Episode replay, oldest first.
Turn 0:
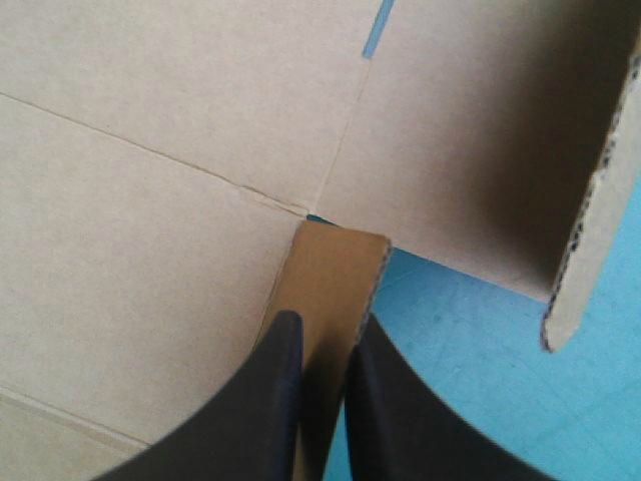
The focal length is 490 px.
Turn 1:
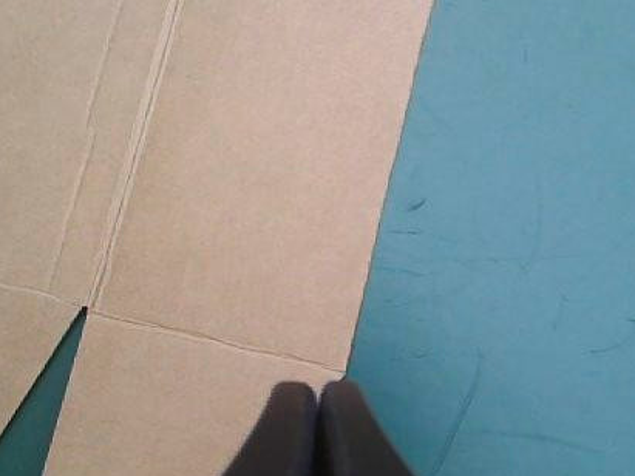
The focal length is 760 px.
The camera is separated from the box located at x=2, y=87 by 294 mm.
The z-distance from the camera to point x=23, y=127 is 291 mm.
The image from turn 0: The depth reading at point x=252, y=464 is 62 mm.
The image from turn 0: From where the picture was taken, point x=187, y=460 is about 62 mm away.
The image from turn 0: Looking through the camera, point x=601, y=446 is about 190 mm away.
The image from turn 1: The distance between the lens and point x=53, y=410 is 275 mm.
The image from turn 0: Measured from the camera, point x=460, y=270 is 185 mm away.
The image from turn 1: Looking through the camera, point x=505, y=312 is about 280 mm away.
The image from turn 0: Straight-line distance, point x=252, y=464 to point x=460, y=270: 138 mm.
